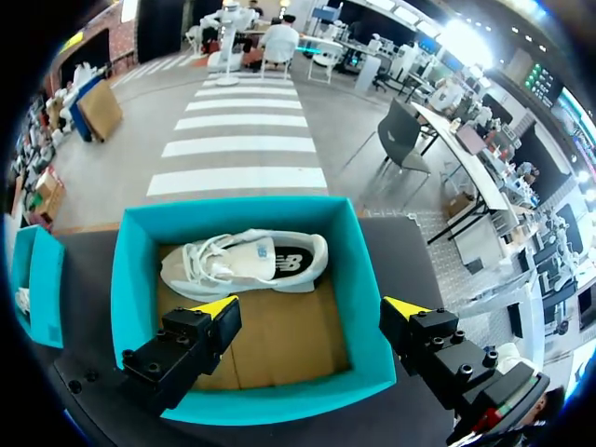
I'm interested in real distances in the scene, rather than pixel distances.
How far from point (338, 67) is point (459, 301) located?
4974 mm

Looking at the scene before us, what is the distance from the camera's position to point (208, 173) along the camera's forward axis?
1351 millimetres

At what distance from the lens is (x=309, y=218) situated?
344 mm

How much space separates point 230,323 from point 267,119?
218.6 cm

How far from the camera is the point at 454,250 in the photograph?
1.66 m

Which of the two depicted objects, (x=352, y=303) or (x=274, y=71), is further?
(x=274, y=71)

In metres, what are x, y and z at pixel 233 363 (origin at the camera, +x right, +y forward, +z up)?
(-0.136, 0.263, -0.234)

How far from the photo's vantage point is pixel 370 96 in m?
3.04

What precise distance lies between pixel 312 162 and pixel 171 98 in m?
2.36

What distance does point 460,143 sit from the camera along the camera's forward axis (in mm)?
1253

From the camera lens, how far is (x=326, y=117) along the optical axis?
214.6 centimetres

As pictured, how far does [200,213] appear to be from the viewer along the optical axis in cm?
26.5

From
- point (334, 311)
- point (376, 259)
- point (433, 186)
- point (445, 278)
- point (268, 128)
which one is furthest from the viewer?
point (433, 186)

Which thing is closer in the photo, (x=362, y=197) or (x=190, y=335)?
(x=190, y=335)

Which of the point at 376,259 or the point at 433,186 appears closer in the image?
the point at 376,259

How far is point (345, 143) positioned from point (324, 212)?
188.9 cm

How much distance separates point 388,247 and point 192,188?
1.39 m

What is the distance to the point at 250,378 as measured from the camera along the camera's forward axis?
10.12 inches

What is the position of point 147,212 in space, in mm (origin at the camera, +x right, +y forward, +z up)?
(-253, 225, 25)

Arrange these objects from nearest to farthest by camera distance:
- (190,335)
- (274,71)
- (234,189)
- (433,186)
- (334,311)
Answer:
(190,335), (334,311), (234,189), (433,186), (274,71)

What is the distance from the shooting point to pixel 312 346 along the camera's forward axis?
0.31m

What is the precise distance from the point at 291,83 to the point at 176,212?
3.24 meters

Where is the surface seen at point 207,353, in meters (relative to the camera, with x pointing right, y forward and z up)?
(-0.047, 0.066, -0.056)
